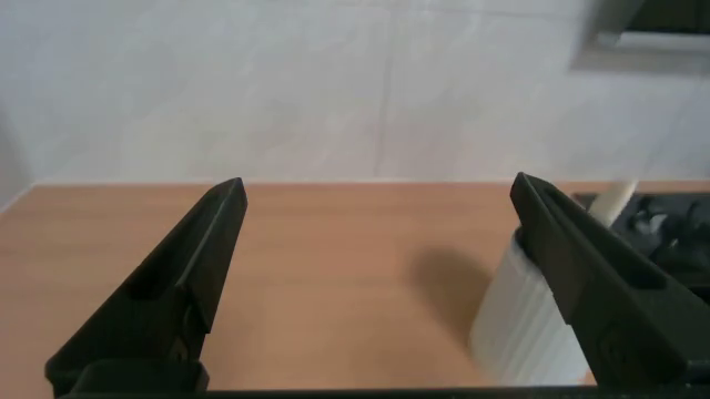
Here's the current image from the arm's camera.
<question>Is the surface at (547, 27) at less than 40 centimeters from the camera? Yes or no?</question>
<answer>No</answer>
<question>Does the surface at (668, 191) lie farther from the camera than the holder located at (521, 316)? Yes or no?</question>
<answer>Yes</answer>
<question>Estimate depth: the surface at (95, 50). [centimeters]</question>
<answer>Around 64.6 centimeters</answer>
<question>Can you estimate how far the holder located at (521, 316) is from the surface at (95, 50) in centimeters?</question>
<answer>Around 80.6 centimeters</answer>
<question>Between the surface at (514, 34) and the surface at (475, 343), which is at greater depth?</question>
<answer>The surface at (514, 34)</answer>
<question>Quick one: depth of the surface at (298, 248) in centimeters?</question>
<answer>Around 63.9 centimeters</answer>
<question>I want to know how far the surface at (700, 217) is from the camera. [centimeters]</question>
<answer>Around 82.1 centimeters</answer>
